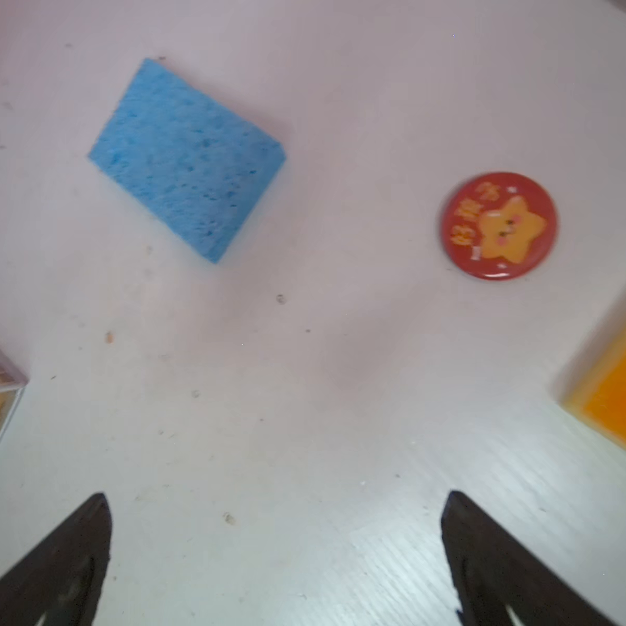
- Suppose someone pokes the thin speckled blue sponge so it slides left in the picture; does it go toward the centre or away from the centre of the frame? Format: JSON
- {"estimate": "away from the centre"}
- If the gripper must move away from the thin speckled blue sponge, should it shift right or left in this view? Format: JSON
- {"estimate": "right"}
